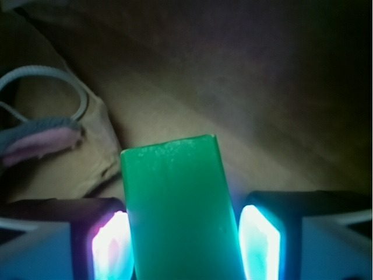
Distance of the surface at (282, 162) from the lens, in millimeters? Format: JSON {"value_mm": 66}
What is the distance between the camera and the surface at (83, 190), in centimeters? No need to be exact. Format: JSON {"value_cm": 7}
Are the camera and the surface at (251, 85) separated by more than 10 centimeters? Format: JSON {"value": false}
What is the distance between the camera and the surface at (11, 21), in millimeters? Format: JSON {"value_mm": 83}
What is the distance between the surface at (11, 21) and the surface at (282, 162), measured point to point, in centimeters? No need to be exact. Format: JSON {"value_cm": 14}
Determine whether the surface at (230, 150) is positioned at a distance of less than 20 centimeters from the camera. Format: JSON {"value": true}
